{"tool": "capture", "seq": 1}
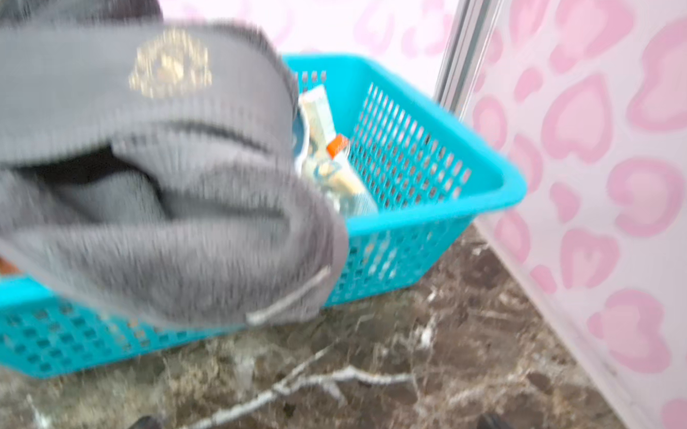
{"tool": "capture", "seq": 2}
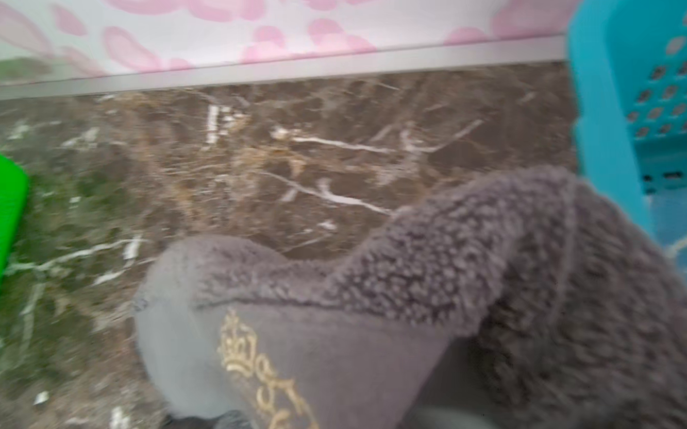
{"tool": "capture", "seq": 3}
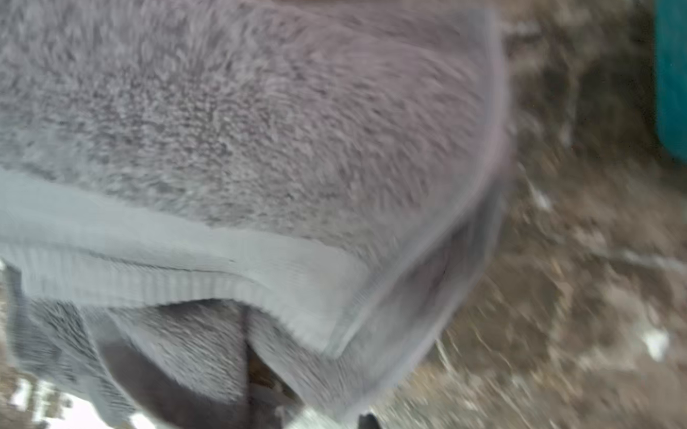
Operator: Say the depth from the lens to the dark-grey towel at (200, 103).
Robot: about 5 in
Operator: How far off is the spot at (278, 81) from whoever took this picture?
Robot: about 5 in
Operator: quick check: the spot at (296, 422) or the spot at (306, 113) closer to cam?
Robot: the spot at (306, 113)
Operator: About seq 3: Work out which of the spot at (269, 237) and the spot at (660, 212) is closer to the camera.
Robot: the spot at (269, 237)
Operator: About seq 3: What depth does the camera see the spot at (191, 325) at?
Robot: about 6 in
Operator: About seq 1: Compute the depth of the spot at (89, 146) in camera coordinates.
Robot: about 7 in
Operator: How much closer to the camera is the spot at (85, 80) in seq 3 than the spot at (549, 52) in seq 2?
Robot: 6 in
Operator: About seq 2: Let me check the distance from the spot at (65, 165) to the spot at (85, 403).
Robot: about 9 in
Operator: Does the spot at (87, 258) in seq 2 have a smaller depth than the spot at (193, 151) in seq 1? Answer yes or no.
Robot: no
